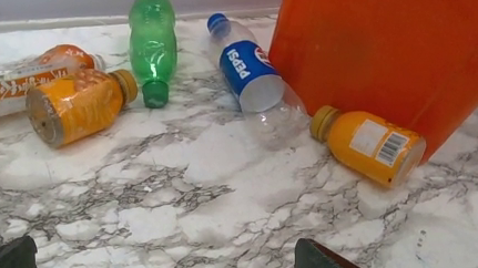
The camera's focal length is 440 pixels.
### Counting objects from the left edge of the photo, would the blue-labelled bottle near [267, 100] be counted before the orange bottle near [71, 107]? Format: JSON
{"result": "no"}

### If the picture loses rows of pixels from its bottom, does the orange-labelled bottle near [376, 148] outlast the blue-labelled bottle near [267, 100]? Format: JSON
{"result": "no"}

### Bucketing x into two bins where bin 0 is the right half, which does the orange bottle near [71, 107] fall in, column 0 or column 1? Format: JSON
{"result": "column 1"}

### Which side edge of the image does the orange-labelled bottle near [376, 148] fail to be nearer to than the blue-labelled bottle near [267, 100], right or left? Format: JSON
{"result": "left"}

